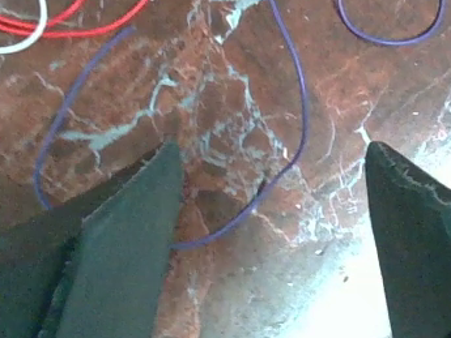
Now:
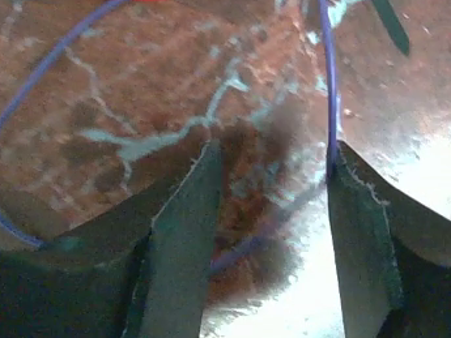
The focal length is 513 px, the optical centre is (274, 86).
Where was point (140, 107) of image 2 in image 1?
[100, 111]
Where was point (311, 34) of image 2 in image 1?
[218, 37]
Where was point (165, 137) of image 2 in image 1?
[121, 129]
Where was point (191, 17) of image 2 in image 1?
[126, 41]
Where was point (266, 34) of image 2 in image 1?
[183, 43]
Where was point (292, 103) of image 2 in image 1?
[211, 89]
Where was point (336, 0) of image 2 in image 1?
[232, 9]
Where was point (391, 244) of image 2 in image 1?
on the gripper
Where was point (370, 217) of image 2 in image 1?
on the gripper
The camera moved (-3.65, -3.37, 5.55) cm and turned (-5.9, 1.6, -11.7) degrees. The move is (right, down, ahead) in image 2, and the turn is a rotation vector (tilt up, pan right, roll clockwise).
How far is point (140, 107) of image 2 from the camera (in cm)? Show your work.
Same point in image 1: (100, 111)
Lens distortion: small
Corrected for the turn = (100, 111) rotated by (5.9, -1.6, 11.7) degrees = (87, 21)
Shift in y = 21 - 107 = -86 px
Pixels from centre = 21 - 86 = -65 px
Depth = (focal length * move down - pixels from centre * move ahead) / shift = (513 * (-3.37) - (-65) * 5.55) / (-86) = (-1728.81 - (-360.75)) / (-86) = -1368.06 / (-86) = 15.9 cm
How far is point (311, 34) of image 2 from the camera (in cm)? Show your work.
Same point in image 1: (218, 37)
Lens distortion: small
Corrected for the turn = (218, 37) rotated by (5.9, -1.6, 11.7) degrees = (219, -29)
Shift in x = 219 - 311 = -92 px
Pixels from centre = 219 - 274 = -55 px
Depth = (focal length * move right - pixels from centre * move ahead) / shift = (513 * (-3.65) - (-55) * 5.55) / (-92) = (-1872.45 - (-305.25)) / (-92) = -1567.2 / (-92) = 17.0 cm
